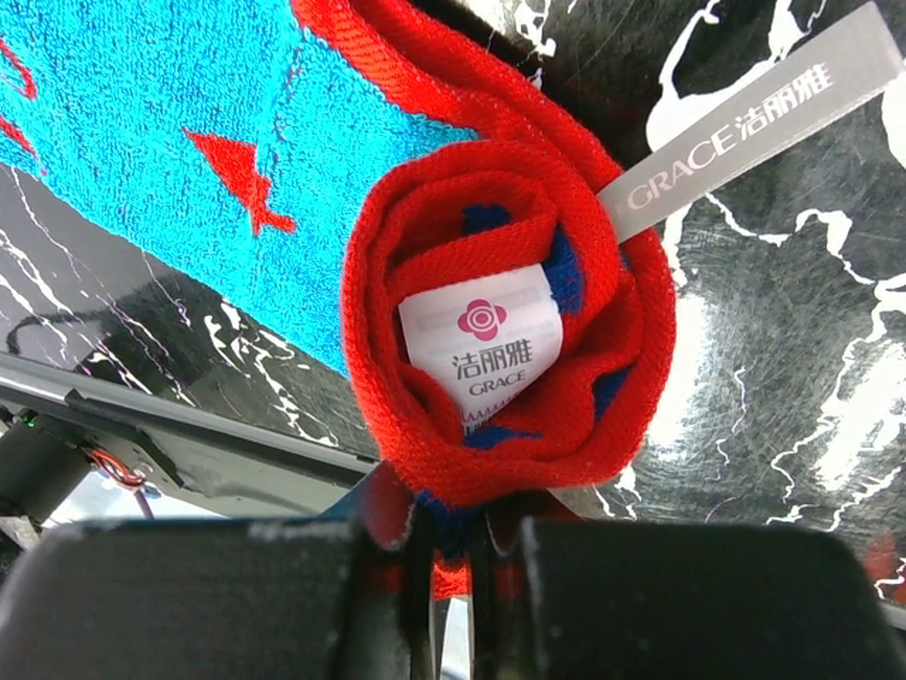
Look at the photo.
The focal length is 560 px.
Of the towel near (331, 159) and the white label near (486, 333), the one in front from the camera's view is the white label.
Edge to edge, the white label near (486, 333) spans 0.03 m.
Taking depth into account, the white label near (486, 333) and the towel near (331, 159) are 0.07 m apart.
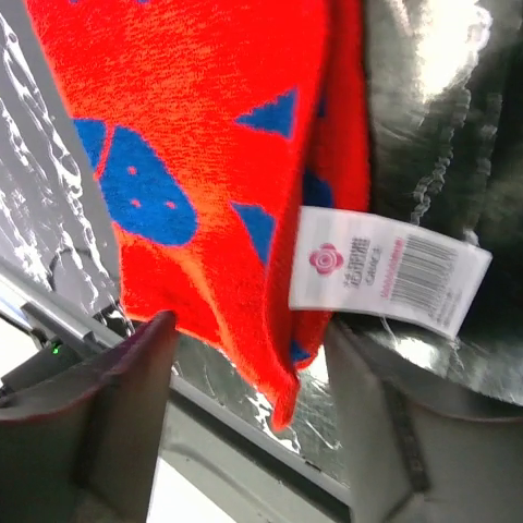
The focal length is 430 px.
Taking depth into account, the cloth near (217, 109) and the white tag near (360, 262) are 0.06 m apart.
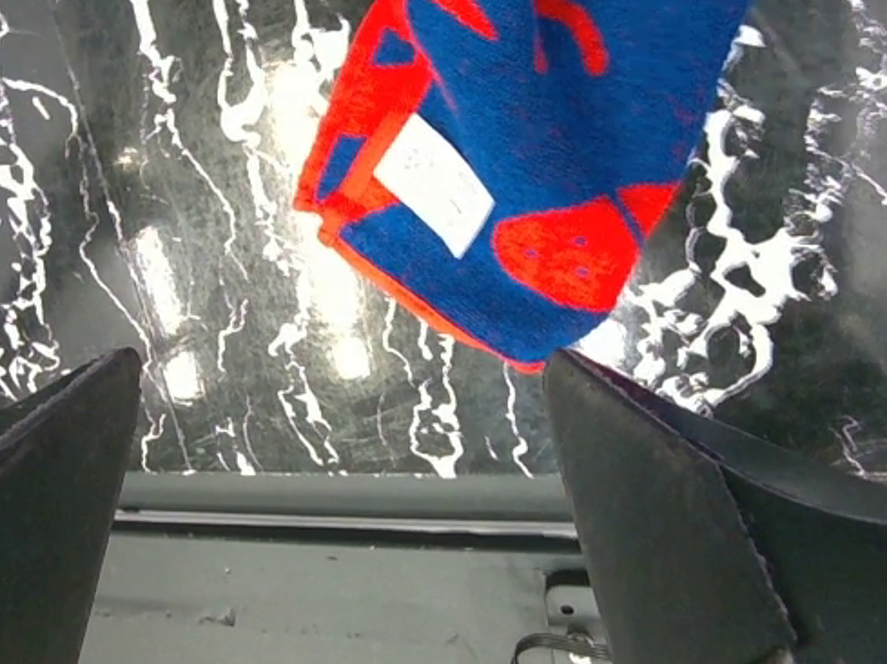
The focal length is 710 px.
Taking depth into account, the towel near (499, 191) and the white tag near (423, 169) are 0.03 m apart.
